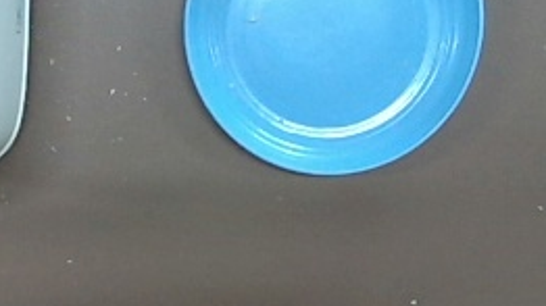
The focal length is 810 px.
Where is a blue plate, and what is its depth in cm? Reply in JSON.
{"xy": [334, 15], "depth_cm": 54.7}
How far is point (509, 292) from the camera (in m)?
0.598
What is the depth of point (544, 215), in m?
0.586
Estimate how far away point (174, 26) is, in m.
0.554
